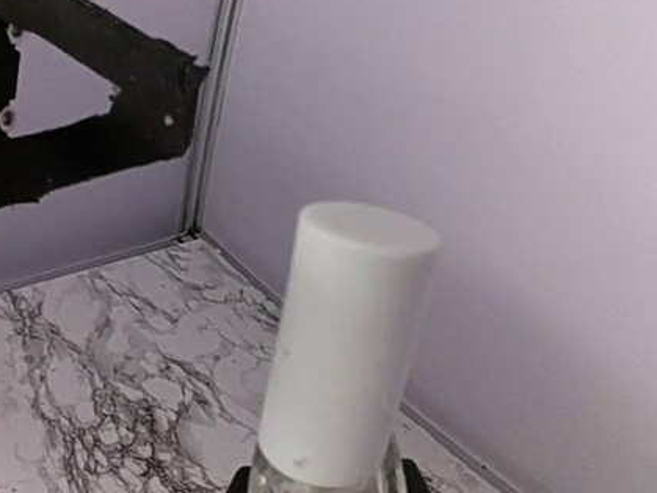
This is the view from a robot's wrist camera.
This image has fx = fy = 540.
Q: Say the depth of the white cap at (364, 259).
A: Maybe 0.05 metres.
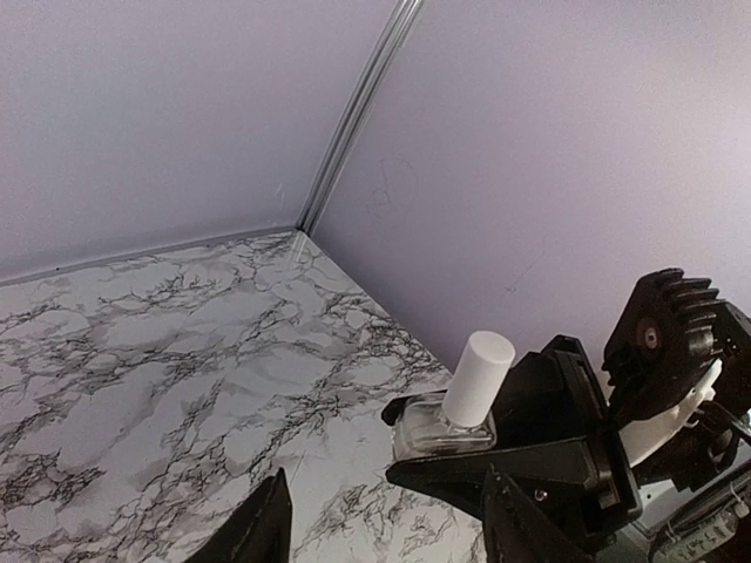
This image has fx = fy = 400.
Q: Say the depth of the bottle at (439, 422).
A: Maybe 0.14 metres.
